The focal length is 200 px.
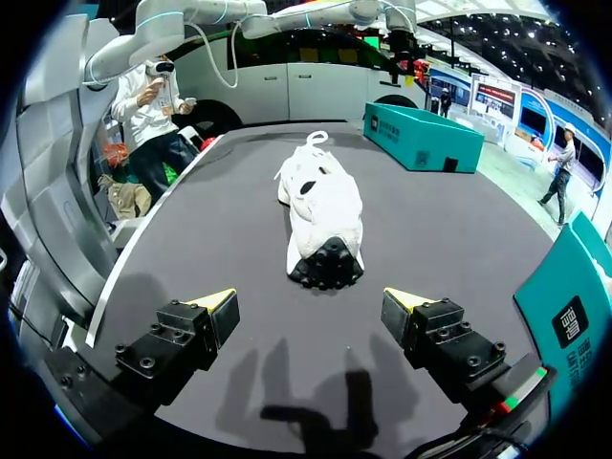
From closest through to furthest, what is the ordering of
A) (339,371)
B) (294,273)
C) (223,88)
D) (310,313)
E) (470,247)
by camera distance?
1. (339,371)
2. (310,313)
3. (294,273)
4. (470,247)
5. (223,88)

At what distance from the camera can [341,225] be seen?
6.95 inches

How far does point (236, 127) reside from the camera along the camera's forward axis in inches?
93.71

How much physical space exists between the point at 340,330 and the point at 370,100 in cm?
290.8

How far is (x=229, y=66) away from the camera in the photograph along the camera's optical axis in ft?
6.049

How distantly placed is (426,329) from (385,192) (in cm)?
36.1

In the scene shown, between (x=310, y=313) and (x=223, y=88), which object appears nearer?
(x=310, y=313)

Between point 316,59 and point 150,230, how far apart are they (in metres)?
2.695

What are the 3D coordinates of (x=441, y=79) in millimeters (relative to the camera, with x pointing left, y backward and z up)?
(-3974, -4087, 4261)

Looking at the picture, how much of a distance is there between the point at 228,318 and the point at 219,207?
307 millimetres

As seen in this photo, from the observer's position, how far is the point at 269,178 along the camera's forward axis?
45.0 centimetres

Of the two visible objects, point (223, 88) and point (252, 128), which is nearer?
point (252, 128)

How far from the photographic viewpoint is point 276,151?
23.79 inches

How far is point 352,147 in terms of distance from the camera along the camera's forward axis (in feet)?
2.032

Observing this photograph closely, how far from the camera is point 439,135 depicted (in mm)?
418

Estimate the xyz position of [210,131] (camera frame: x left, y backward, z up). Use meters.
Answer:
(1.340, -2.313, 1.191)

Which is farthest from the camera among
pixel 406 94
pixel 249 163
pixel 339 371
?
pixel 406 94

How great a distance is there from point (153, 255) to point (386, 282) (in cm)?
35.6

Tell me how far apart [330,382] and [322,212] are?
158 millimetres

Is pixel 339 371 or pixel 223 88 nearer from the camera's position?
pixel 339 371

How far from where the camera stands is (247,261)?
0.844 ft

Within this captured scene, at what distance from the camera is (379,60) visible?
2.006 meters

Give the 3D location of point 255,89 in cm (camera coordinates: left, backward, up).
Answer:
(68.5, -209.9, 163.5)
